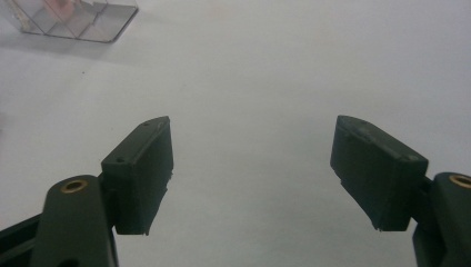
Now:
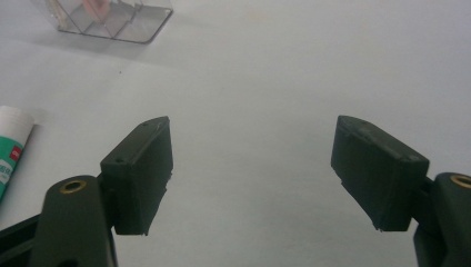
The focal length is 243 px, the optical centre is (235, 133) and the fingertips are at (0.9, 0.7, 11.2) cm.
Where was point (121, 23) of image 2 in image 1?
[85, 23]
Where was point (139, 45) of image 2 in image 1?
[103, 44]
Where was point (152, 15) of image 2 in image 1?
[117, 13]
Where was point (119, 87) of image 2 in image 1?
[82, 87]
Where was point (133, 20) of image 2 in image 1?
[97, 20]
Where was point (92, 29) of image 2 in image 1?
[56, 30]
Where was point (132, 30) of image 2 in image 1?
[96, 30]
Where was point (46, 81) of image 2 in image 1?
[7, 84]
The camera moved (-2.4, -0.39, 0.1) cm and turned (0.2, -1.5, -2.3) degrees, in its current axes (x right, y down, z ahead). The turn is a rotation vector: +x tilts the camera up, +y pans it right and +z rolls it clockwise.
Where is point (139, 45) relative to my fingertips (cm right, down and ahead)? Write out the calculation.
In image 1: (103, 44)
Lens distortion: small
Without the rotation = (103, 44) rotated by (-0.2, 1.5, 2.3) degrees = (115, 41)
Parallax in x = 115 - 139 = -24 px
Pixels from centre = 115 - 235 = -120 px
Depth = (focal length * move right - pixels from centre * move ahead) / parallax = (243 * (-2.4) - (-120) * 0.1) / (-24) = (-583.2 - (-12)) / (-24) = -571.2 / (-24) = 23.8 cm
Right of the camera = (x - centre x) * depth / focal length = (139 - 235) * 23.8 / 243 = -9.4 cm
Down from the camera = (y - centre y) * depth / focal length = (45 - 133) * 23.8 / 243 = -8.6 cm
Offset = (right, down, depth) - fingertips = (-9.4, -8.6, 23.8) - (0.9, 0.7, 11.2) = (-10.3, -9.3, 12.6) cm
Between the fingers? no
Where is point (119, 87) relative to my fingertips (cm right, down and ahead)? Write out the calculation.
In image 1: (82, 87)
Lens distortion: small
Without the rotation = (82, 87) rotated by (-0.2, 1.5, 2.3) degrees = (93, 83)
Parallax in x = 93 - 119 = -26 px
Pixels from centre = 93 - 235 = -142 px
Depth = (focal length * move right - pixels from centre * move ahead) / parallax = (243 * (-2.4) - (-142) * 0.1) / (-26) = (-583.2 - (-14.2)) / (-26) = -569 / (-26) = 21.9 cm
Right of the camera = (x - centre x) * depth / focal length = (119 - 235) * 21.9 / 243 = -10.5 cm
Down from the camera = (y - centre y) * depth / focal length = (87 - 133) * 21.9 / 243 = -4.1 cm
Offset = (right, down, depth) - fingertips = (-10.5, -4.1, 21.9) - (0.9, 0.7, 11.2) = (-11.4, -4.8, 10.7) cm
Between the fingers? no
